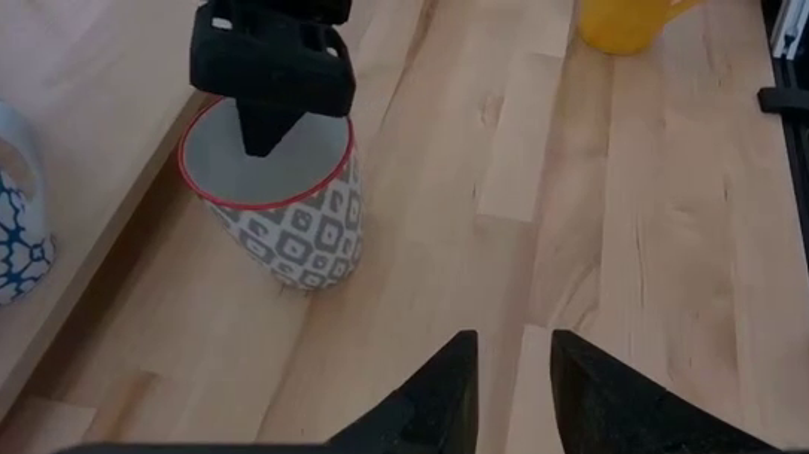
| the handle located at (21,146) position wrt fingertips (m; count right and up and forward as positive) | -0.22, 0.04, 0.13 |
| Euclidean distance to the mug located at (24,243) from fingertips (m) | 0.27 |
